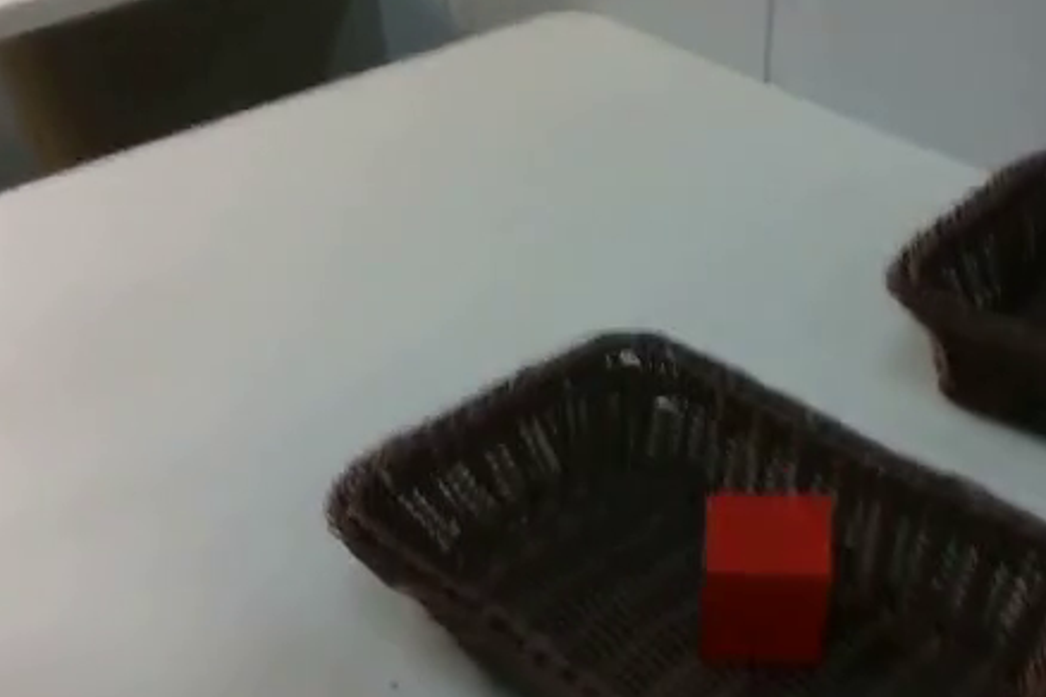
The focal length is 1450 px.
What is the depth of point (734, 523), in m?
0.567
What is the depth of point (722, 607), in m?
0.559
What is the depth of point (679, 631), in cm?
59.2
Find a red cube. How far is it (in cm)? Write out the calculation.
Position in the image: (767, 588)
Edges: (763, 662), (772, 498)
Span in the image = √((772 − 763)² + (662 − 498)²) = 164 px
Physical span ≈ 6.5 cm
Depth = focal length × physical span / span in the image = 1450 × 6.5 / 164 = 57.5 cm
